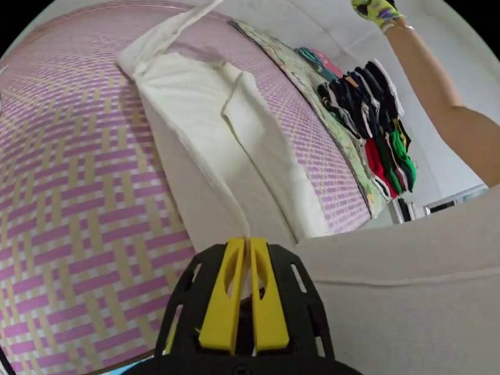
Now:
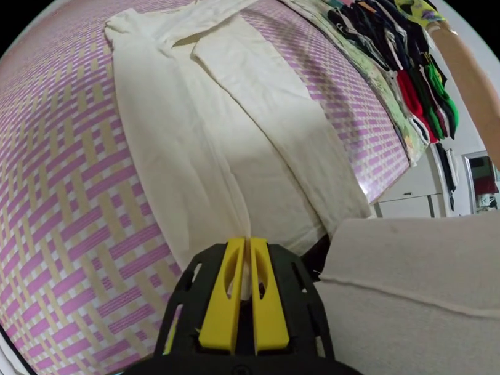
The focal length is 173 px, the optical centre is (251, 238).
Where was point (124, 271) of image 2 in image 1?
[155, 262]
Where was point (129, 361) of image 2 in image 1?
[133, 354]
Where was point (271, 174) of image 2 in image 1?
[270, 212]
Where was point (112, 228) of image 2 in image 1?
[152, 225]
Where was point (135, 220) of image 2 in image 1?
[173, 224]
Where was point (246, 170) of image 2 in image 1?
[254, 206]
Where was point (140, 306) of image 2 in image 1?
[162, 296]
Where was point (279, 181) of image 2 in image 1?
[274, 218]
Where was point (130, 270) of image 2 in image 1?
[160, 262]
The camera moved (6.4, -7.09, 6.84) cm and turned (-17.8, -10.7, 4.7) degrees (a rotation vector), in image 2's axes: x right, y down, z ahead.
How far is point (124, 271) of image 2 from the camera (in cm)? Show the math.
Match in image 1: (155, 262)
Lens distortion: too large to triangulate
Depth ≈ 17.7 cm
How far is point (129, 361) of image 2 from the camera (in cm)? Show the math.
Match in image 1: (133, 354)
Lens distortion: too large to triangulate
Depth ≈ 17.3 cm
